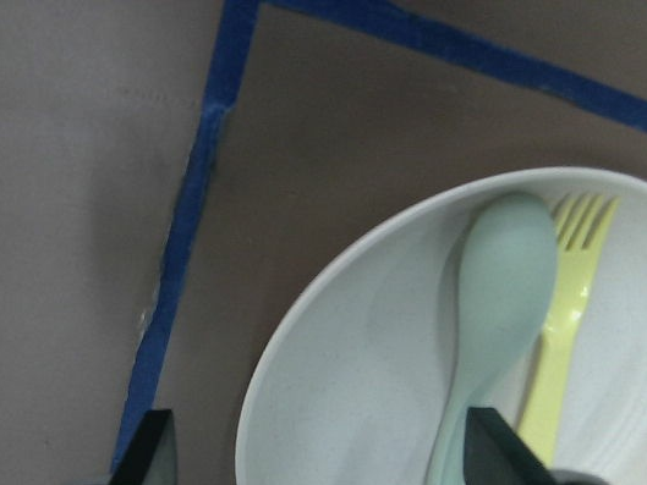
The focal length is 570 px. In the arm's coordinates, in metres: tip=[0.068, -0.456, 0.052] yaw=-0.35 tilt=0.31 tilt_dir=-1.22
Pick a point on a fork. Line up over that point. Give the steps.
Fork: at (563, 330)
Going straight down, the gripper lands at: (289, 351)
Gap right in the picture ≈ 0.108 m
Gap up in the picture ≈ -0.006 m (measured parallel to the ground, though from here the point appears above the landing spot)
Picture right, in the arm's axes = (cos(yaw), sin(yaw)) = (cos(-0.35), sin(-0.35)) = (0.939, -0.343)
Picture up, in the arm's axes = (-sin(yaw), cos(yaw)) = (0.343, 0.939)
Move = gap right × picture right + gap up × picture up = 0.108 × (0.939, -0.343) + (-0.006) × (0.343, 0.939) = (0.099, -0.043) m
Target = tip + move = (0.068, -0.456) + (0.099, -0.043) = (0.167, -0.499) m
Length of the move = √(0.099² + (-0.043)²) = 0.108 m
Lined up before the move (within 0.02 m)? 0.108 ≥ 0.02, so no
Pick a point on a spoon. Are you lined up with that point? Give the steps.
Spoon: at (488, 318)
Going straight down, the gripper lands at: (289, 351)
Gap right in the picture ≈ 0.069 m
Gap up in the picture ≈ 0.009 m
Picture right, in the arm's axes = (cos(yaw), sin(yaw)) = (cos(-0.35), sin(-0.35)) = (0.939, -0.343)
Picture up, in the arm's axes = (-sin(yaw), cos(yaw)) = (0.343, 0.939)
Move = gap right × picture right + gap up × picture up = 0.069 × (0.939, -0.343) + 0.009 × (0.343, 0.939) = (0.068, -0.015) m
Target = tip + move = (0.068, -0.456) + (0.068, -0.015) = (0.136, -0.471) m
Length of the move = √(0.068² + (-0.015)²) = 0.070 m
Lined up (within 0.02 m)? 0.070 ≥ 0.02, so no
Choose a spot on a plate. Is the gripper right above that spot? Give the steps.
Plate: at (354, 404)
Going straight down, the gripper lands at: (289, 351)
Gap right in the picture ≈ 0.029 m
Gap up in the picture ≈ -0.037 m
Picture right, in the arm's axes = (cos(yaw), sin(yaw)) = (cos(-0.35), sin(-0.35)) = (0.939, -0.343)
Picture up, in the arm's axes = (-sin(yaw), cos(yaw)) = (0.343, 0.939)
Move = gap right × picture right + gap up × picture up = 0.029 × (0.939, -0.343) + (-0.037) × (0.343, 0.939) = (0.015, -0.045) m
Target = tip + move = (0.068, -0.456) + (0.015, -0.045) = (0.083, -0.501) m
Length of the move = √(0.015² + (-0.045)²) = 0.047 m
Lined up (within 0.02 m)? 0.047 ≥ 0.02, so no
